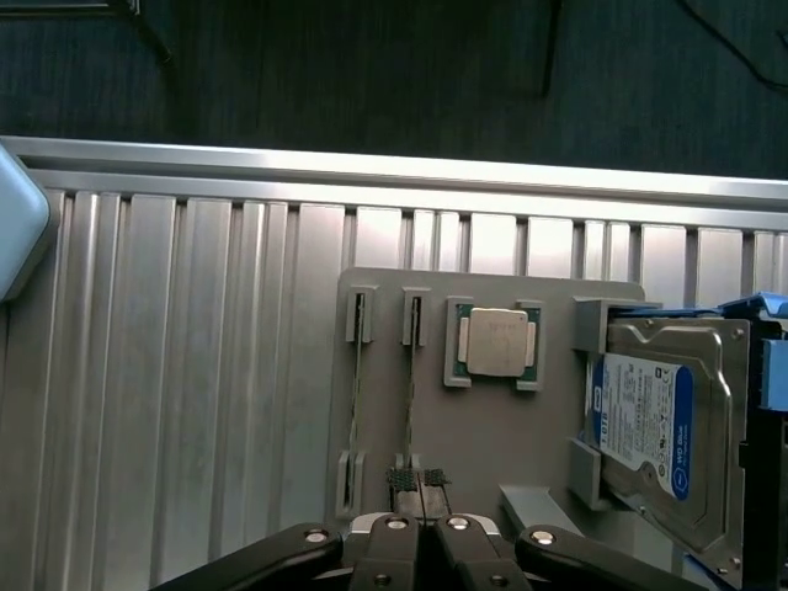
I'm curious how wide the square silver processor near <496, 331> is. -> Just about 3.8 cm.
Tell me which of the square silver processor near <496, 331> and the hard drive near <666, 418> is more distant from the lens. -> That would be the square silver processor.
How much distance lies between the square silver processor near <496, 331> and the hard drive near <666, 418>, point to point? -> Approximately 11.2 cm.
